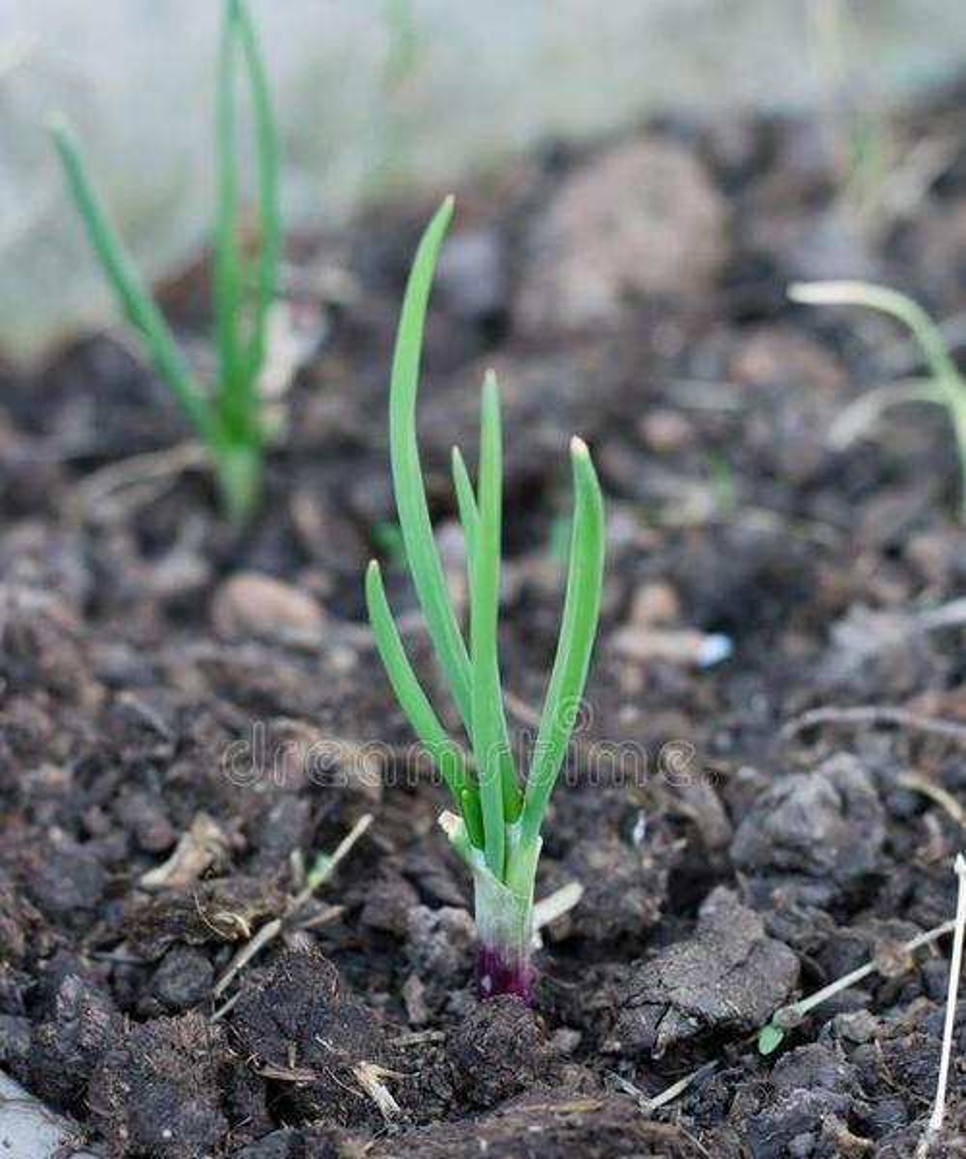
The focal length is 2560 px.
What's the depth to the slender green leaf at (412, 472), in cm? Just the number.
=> 43.3
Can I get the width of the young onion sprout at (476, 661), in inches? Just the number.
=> 1.4
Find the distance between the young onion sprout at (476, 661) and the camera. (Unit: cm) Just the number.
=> 42.2
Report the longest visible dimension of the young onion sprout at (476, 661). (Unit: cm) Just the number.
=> 13.5
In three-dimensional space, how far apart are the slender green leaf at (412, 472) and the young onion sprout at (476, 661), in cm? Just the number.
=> 3.5
